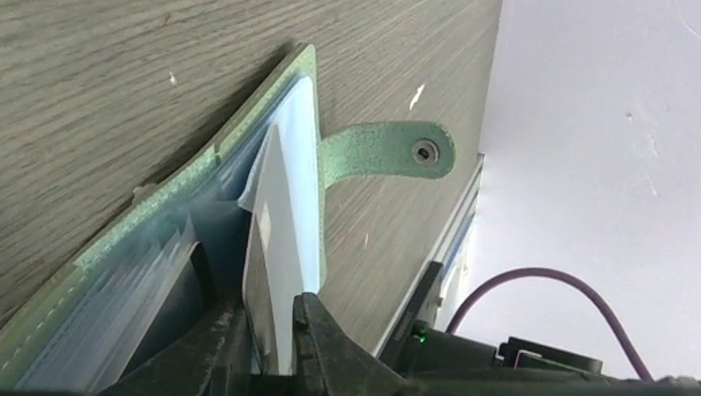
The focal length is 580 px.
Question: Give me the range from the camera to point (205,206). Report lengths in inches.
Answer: It's roughly 5.3 inches from the lens.

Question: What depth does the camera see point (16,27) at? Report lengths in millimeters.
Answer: Roughly 85 millimeters.

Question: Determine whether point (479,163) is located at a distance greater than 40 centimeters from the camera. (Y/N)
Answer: Y

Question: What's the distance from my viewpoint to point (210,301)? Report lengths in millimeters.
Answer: Depth: 138 millimeters.

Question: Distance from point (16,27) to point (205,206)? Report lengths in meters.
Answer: Roughly 0.060 meters.

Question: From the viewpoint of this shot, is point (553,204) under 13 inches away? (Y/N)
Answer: N

